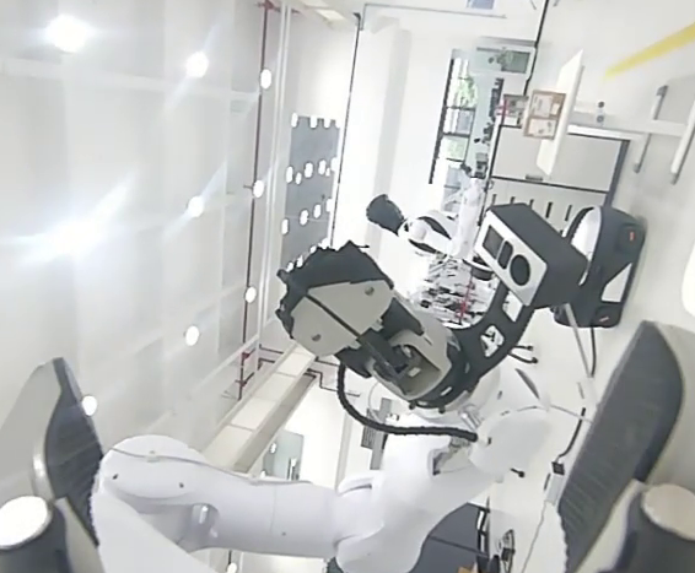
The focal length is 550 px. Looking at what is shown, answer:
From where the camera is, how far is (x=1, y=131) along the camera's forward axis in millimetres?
4818

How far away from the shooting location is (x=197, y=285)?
7.344 m

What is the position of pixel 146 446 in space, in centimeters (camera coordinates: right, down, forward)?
(-23.1, 18.6, 61.4)

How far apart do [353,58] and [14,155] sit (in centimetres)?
461.0

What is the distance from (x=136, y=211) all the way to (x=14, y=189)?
144.5 cm

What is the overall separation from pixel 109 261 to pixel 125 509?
6046mm

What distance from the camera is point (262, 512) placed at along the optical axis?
0.638 m

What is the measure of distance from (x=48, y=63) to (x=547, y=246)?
5.950m

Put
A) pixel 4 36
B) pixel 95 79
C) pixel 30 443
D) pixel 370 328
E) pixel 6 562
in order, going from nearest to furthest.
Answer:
pixel 6 562 → pixel 30 443 → pixel 370 328 → pixel 4 36 → pixel 95 79

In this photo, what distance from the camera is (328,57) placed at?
7.868m

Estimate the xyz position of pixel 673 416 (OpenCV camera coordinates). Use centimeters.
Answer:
(4.9, 2.0, 8.2)

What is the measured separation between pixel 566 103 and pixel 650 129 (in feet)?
1.642

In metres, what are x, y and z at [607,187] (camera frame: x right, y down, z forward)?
(1.618, -0.603, 3.476)

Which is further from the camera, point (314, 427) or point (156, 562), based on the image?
point (314, 427)

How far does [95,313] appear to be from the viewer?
5903mm

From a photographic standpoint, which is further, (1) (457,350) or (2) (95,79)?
(2) (95,79)

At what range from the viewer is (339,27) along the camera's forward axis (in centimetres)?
778.7

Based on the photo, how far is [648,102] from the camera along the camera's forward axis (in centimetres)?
330.0

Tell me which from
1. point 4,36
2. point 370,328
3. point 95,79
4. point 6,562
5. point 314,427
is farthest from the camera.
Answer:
point 314,427

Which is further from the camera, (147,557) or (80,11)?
(80,11)

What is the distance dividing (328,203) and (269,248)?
1.155 m

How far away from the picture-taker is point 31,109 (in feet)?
16.469

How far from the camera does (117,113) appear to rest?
5.854 meters
